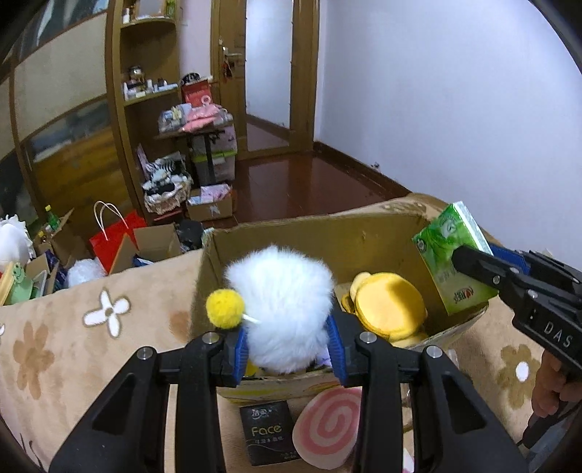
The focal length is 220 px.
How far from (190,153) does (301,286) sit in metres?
1.460

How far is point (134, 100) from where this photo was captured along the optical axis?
72.3cm

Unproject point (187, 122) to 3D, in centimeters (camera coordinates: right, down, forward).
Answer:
(-45.8, -52.8, 85.5)

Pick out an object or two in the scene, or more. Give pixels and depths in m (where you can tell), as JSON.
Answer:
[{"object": "beige floral blanket", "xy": [73, 328]}, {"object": "cardboard box", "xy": [327, 233], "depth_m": 0.233}, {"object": "white fluffy toy", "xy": [280, 313], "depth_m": 0.080}]

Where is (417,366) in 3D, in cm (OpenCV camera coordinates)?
(4.6, 4.6, 6.0)

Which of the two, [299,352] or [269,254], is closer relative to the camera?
[299,352]

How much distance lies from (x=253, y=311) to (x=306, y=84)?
2.077 m

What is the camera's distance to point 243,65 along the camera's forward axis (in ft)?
4.347

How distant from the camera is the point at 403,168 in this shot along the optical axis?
1.299m

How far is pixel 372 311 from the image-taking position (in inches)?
8.36

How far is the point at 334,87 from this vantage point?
5.188 ft

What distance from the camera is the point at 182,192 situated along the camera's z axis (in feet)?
3.444

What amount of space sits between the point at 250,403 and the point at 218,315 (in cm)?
16.6

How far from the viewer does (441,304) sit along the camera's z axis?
197 millimetres

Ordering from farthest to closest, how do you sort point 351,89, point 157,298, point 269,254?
1. point 351,89
2. point 157,298
3. point 269,254

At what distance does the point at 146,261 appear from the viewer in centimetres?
68.1

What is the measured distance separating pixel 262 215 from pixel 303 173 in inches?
25.85

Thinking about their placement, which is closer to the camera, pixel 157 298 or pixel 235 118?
pixel 157 298
